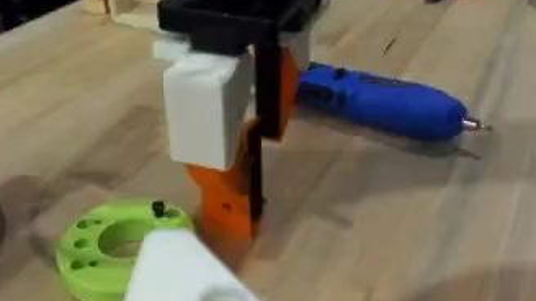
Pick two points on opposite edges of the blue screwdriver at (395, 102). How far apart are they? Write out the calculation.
Physical span: about 4.6 cm
Edge pixels: (388, 131), (401, 80)
Apparent span = sqrt((401 - 388)^2 + (131 - 80)^2) = 53 px
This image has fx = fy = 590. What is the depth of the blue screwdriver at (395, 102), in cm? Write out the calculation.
Distance from the camera = focal length * physical span / apparent span = 590 * 4.6 / 53 = 51.2 cm
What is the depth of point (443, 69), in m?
0.645
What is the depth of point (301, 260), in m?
0.400
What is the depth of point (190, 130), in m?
0.327
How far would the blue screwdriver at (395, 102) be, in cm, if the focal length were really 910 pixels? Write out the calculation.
Distance from the camera = focal length * physical span / apparent span = 910 * 4.6 / 53 = 79.0 cm
